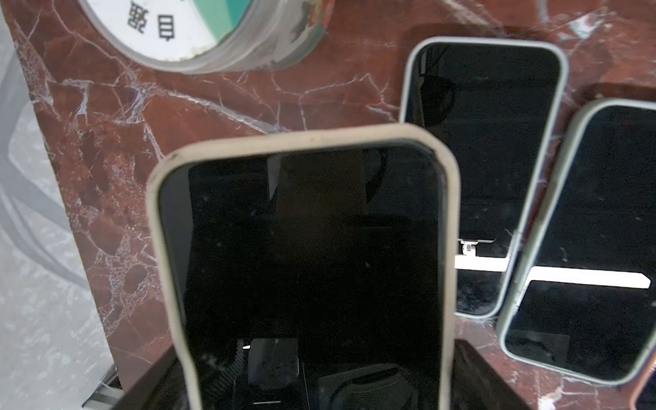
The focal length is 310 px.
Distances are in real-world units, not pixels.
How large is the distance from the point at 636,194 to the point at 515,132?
66mm

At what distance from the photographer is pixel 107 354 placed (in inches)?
15.42

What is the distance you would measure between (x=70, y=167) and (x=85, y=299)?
186mm

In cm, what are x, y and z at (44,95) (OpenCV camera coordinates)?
(-22.2, -8.0, 23.0)

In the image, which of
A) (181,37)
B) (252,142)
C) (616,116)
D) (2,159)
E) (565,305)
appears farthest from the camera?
(2,159)

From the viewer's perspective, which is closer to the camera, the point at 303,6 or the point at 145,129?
the point at 303,6

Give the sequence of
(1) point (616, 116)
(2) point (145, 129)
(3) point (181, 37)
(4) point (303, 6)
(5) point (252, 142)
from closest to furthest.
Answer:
1. (5) point (252, 142)
2. (3) point (181, 37)
3. (4) point (303, 6)
4. (1) point (616, 116)
5. (2) point (145, 129)

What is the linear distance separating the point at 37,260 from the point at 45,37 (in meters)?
0.213

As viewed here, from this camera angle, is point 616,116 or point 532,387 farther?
point 532,387

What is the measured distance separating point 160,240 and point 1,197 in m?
0.322

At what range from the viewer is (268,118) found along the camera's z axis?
0.196 m

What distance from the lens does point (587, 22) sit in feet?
0.474

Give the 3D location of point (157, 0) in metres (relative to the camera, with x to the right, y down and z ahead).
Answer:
(-0.058, -0.065, 0.099)

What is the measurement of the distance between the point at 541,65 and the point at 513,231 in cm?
8.5

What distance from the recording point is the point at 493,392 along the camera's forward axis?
73mm

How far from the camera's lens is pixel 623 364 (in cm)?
19.3

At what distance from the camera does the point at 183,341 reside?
3.56 inches

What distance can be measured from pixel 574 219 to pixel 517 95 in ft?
0.237

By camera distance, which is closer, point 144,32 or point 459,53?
point 144,32

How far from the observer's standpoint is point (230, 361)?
9.6 cm

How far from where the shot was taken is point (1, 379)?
0.294 m

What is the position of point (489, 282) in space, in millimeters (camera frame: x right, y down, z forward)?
(99, 44, 197)

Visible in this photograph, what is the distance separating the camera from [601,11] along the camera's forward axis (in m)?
0.141
